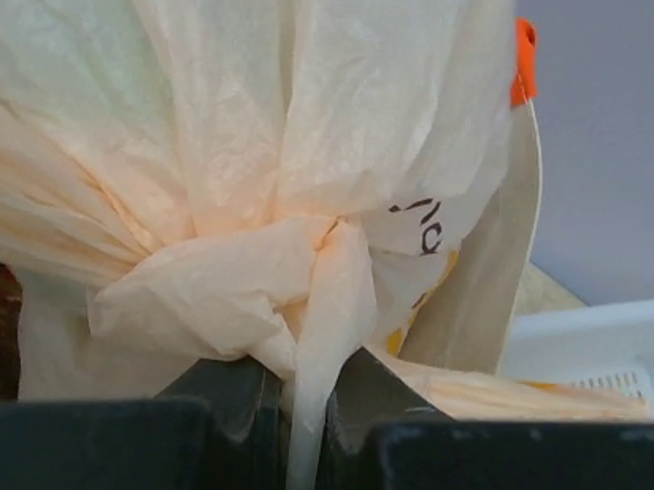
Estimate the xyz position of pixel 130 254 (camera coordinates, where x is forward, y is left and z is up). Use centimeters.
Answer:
(10.5, 3.3, -0.2)

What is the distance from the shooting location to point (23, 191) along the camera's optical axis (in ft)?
0.335

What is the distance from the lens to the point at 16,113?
0.347ft

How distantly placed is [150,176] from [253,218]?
1.9 centimetres

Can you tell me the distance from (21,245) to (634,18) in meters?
0.356

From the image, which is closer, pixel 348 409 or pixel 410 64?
pixel 348 409

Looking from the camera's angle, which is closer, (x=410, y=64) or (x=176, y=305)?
(x=176, y=305)

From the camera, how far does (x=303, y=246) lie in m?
0.103

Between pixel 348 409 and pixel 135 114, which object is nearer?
pixel 348 409

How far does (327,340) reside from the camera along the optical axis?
0.095 metres

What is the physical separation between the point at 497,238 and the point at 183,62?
0.191 m

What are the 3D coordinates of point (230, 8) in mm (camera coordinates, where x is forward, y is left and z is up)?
(112, 18, 44)

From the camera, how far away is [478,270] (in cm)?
26.9

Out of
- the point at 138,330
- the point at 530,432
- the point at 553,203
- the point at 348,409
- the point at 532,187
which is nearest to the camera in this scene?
the point at 530,432

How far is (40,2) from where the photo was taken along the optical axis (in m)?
0.109

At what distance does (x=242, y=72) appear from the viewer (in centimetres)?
11.0

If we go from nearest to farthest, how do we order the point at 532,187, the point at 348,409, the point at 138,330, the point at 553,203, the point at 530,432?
the point at 530,432
the point at 348,409
the point at 138,330
the point at 532,187
the point at 553,203

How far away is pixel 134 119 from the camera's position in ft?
0.354

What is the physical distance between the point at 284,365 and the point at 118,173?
0.045 metres

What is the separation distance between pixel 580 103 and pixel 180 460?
43.7cm

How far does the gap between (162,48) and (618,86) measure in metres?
0.360

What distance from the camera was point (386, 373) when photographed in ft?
0.298

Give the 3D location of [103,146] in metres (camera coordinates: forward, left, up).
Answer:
(0.106, 0.039, 0.017)
